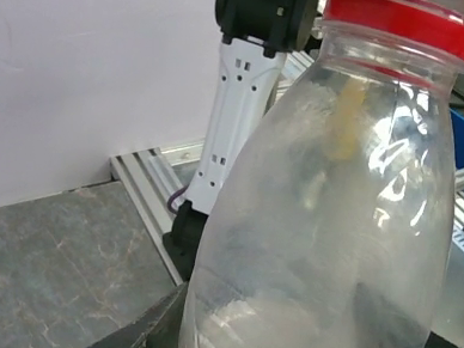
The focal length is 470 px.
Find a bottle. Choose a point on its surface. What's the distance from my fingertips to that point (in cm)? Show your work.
Where the fingertips would meet: pixel (275, 289), depth ≈ 14.9 cm
Bottle: pixel (317, 278), depth ≈ 8.6 cm
Forward = object depth - fingertip depth = 8.6 - 14.9 = -6.3 cm
Right of the fingertips ≈ 0.8 cm
Down from the fingertips ≈ -1.0 cm
Distance = √(forward² + right² + down²) = √((-6.3)² + 0.8² + (-1.0)²) = 6.4 cm
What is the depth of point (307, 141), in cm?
8.8
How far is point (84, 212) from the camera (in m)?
0.721
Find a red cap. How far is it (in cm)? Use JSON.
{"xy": [397, 17], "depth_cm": 8.4}
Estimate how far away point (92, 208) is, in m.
0.728
